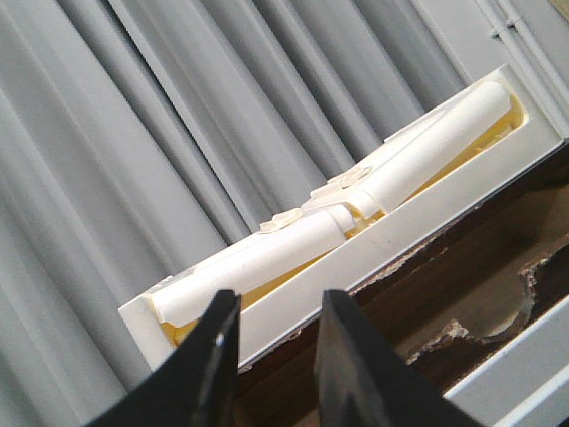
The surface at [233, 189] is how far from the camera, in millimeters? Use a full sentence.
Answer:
Seen from the camera, the surface at [233, 189] lies at a depth of 857 millimeters.
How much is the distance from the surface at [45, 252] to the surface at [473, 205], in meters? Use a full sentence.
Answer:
The 3D distance between the surface at [45, 252] and the surface at [473, 205] comes to 0.701 meters.
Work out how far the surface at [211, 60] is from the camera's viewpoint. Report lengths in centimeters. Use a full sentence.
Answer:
The estimated depth of the surface at [211, 60] from the camera is 88.9 centimeters.
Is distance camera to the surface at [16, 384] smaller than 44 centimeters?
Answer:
no
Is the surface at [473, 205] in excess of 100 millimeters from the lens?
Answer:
yes
